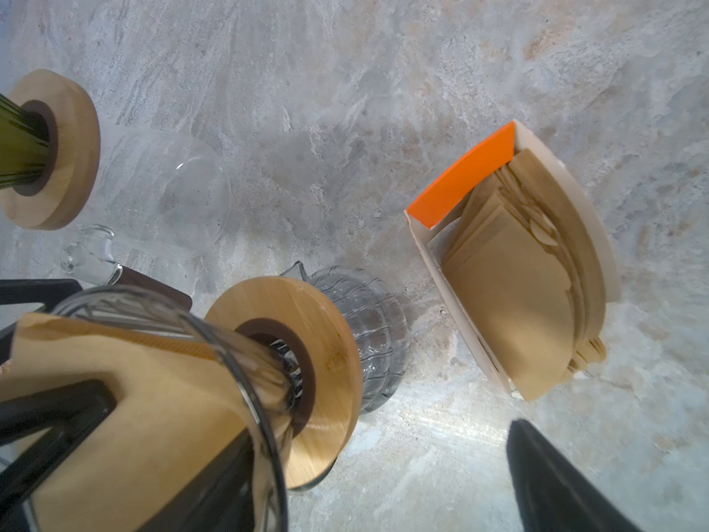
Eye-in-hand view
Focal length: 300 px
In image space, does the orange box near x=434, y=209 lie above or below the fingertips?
In the 2D image, the orange box near x=434, y=209 is above the fingertips.
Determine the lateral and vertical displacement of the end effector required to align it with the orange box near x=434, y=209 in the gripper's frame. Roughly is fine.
Right: 1 inch and up: 2 inches.
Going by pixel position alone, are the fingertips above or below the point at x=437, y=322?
The fingertips appear below the point at x=437, y=322 in the photo.
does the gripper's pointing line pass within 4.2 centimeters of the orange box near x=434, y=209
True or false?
False.
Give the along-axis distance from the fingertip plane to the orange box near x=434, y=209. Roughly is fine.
Roughly 2 inches.
